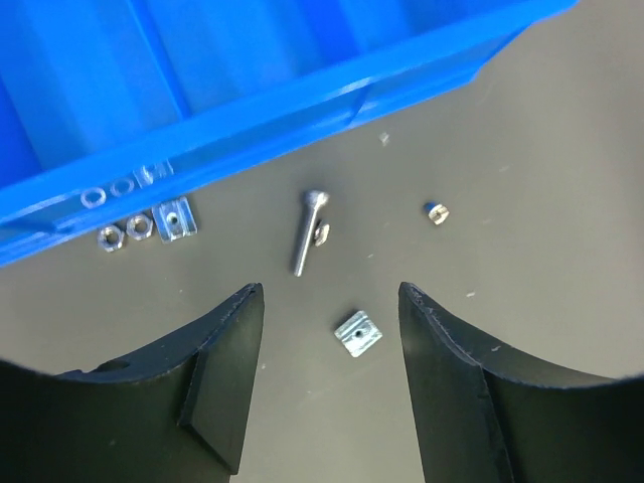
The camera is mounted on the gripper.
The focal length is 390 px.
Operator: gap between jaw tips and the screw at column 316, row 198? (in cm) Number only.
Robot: 8.4
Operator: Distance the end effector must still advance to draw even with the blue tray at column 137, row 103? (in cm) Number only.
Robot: 10.9
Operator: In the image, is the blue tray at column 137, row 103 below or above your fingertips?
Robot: Above.
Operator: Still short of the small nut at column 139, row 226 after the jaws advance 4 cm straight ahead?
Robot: Yes.
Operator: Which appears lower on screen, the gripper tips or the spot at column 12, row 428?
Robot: The spot at column 12, row 428.
